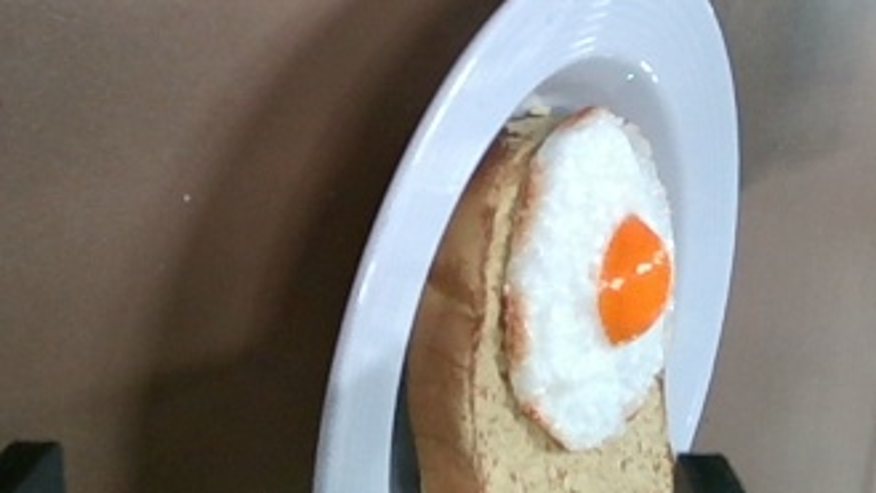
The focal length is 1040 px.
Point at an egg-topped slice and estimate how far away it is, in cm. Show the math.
Position in the image: (589, 286)
Opposite edges: (588, 110), (588, 446)
Apparent span = 446 - 110 = 336 px
Real span: about 9.0 cm
Distance = focal length * real span / apparent span = 1040 * 9.0 / 336 = 27.9 cm
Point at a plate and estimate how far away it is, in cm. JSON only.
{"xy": [613, 27], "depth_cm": 27.1}
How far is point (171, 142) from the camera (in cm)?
19.6
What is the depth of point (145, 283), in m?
0.196
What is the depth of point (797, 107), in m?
0.534
